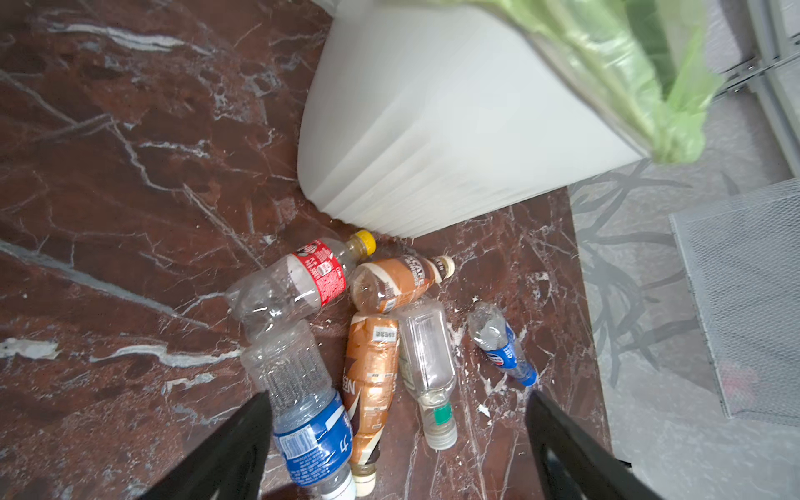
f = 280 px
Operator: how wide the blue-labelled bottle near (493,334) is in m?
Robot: 0.051
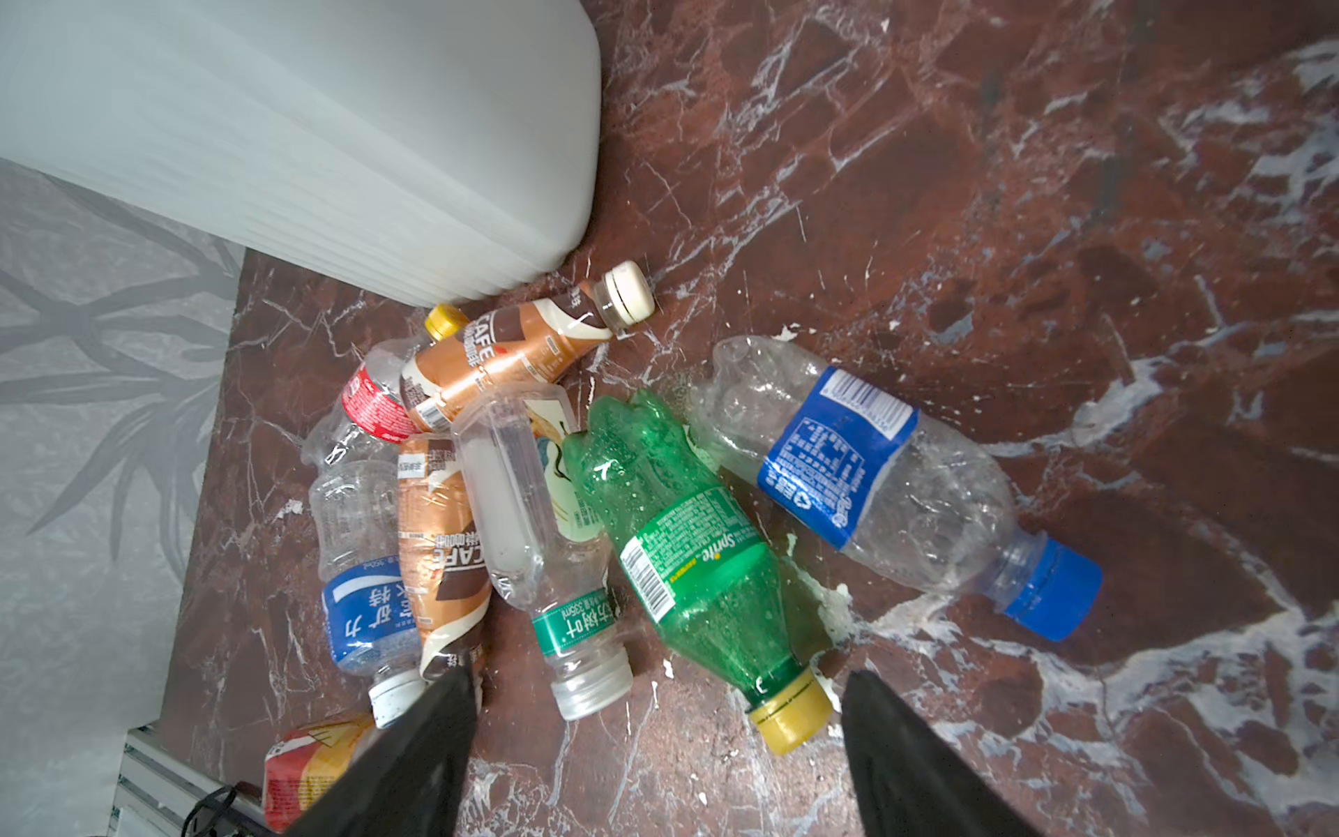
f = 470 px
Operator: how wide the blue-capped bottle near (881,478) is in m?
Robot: 0.061
